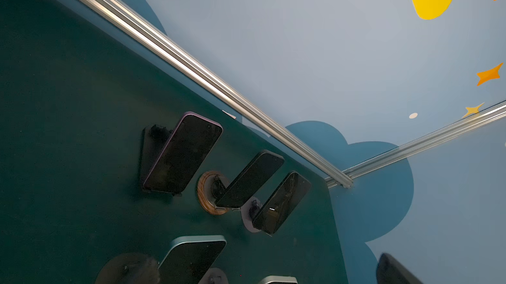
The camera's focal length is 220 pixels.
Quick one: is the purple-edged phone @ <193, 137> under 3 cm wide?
no
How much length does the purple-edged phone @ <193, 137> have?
14.4 cm
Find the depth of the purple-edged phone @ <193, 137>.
33.7 cm
